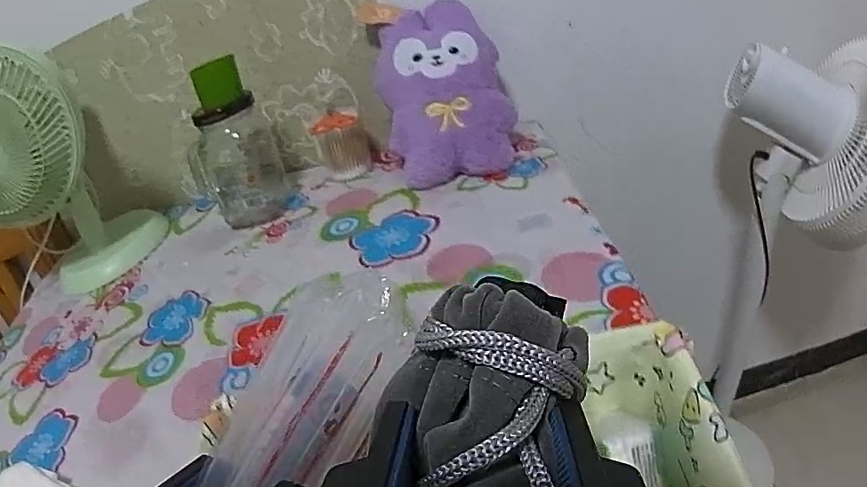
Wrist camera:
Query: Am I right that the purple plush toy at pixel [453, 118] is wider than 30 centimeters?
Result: no
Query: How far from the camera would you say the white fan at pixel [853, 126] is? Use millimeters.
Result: 526 millimeters from the camera.
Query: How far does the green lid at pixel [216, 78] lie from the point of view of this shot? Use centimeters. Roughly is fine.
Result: It's roughly 50 centimeters from the lens.
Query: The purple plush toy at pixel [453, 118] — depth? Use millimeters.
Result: Somewhere near 548 millimeters.
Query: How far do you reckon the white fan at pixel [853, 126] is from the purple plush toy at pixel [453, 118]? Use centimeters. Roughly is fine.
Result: Somewhere around 47 centimeters.
